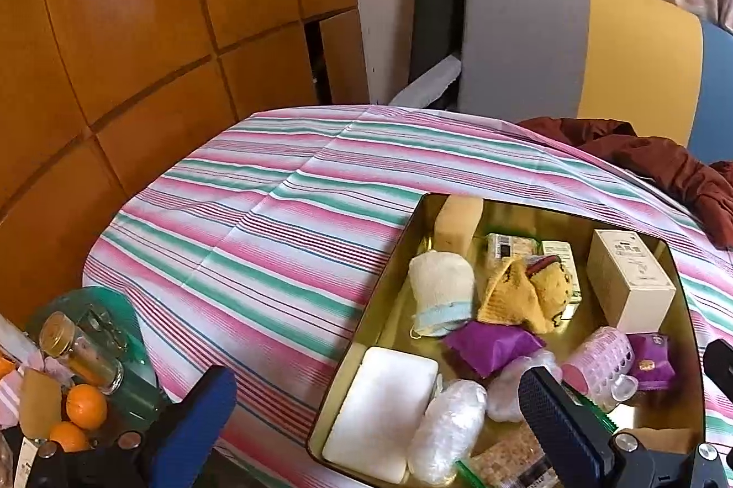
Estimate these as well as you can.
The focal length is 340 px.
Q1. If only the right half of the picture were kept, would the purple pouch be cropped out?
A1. no

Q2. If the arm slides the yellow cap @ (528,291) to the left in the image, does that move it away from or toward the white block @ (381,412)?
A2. toward

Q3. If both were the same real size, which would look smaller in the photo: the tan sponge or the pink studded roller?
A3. the tan sponge

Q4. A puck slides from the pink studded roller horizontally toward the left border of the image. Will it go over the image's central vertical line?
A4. yes

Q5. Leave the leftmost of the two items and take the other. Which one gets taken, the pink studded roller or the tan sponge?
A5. the pink studded roller

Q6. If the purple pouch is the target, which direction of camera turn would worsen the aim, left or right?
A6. left

